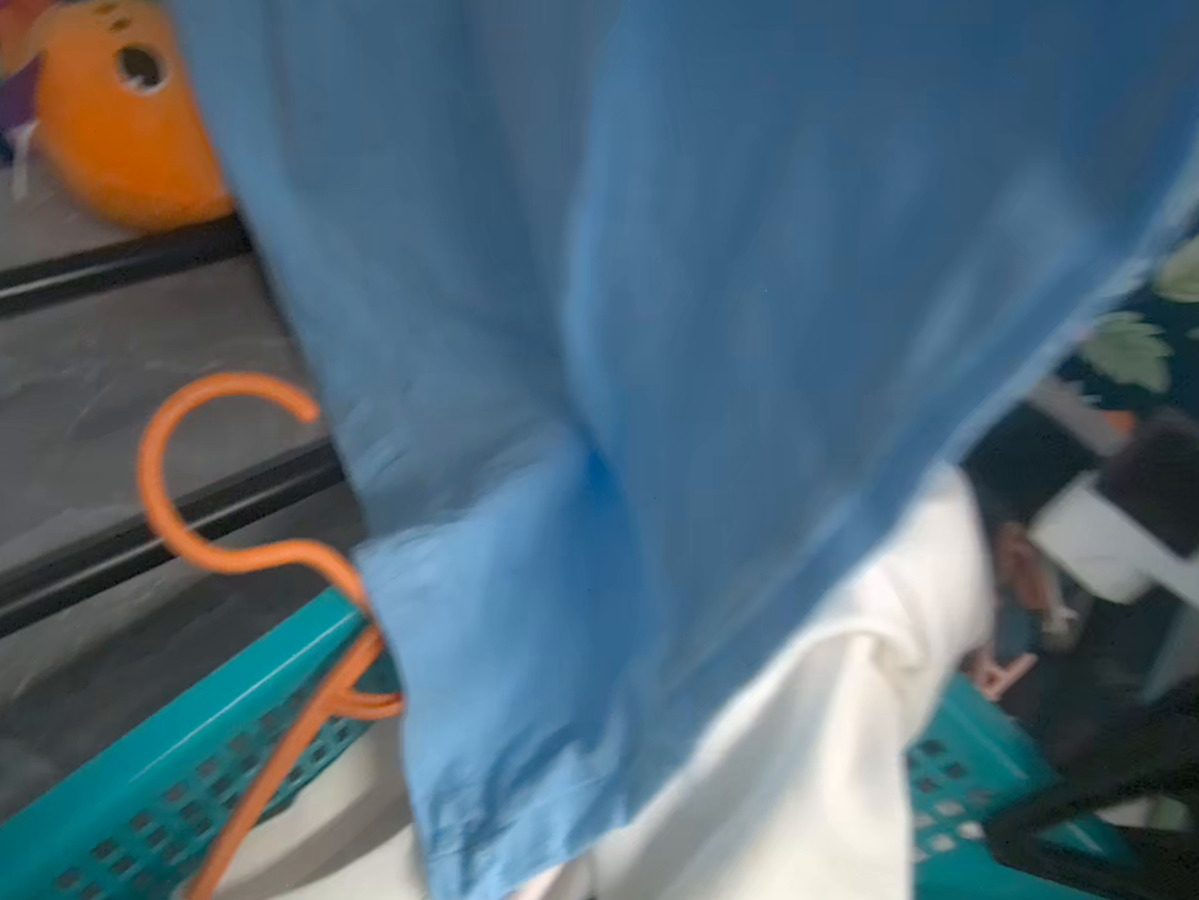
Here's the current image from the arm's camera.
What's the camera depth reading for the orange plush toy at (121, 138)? Looks like 35.0 centimeters.
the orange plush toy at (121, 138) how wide I'd say 8.3 centimeters.
